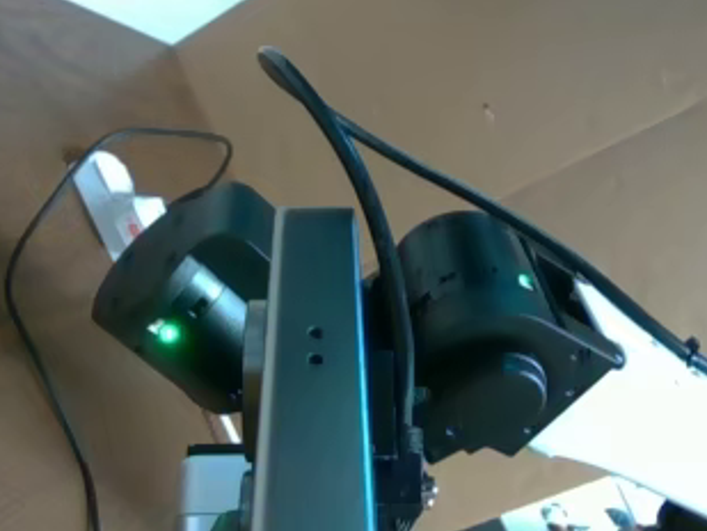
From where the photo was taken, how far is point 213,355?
25.7 cm

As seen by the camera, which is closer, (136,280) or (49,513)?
(136,280)

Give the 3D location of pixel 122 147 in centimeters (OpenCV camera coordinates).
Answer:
(-24.7, -12.5, 78.8)

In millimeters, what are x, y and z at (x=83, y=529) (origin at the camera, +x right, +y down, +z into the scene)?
(-178, 174, 476)

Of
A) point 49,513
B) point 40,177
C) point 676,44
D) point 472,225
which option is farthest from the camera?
point 676,44

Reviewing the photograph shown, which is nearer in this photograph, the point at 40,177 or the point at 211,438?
the point at 40,177

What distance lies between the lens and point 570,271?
305 mm

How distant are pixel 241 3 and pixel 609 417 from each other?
0.920 m

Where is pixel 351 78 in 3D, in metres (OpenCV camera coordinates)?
(-0.005, -0.255, 1.028)

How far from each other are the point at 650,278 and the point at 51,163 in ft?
2.402

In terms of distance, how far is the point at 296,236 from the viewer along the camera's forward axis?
4.32 inches

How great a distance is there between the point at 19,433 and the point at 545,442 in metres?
0.342

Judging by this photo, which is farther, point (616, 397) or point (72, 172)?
point (72, 172)

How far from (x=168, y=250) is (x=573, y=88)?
2.683 feet

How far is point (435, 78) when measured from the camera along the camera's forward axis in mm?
1002

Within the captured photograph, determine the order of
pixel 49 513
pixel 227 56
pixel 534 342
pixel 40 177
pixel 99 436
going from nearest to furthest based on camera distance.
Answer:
pixel 534 342
pixel 49 513
pixel 99 436
pixel 40 177
pixel 227 56

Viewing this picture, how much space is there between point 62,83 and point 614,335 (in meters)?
0.623

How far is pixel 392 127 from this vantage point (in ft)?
3.355

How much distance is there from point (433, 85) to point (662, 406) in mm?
779

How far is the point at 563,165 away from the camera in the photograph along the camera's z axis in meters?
0.979

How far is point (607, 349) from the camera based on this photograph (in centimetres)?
26.7

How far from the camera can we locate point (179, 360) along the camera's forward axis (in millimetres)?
255

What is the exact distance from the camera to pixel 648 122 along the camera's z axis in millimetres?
953
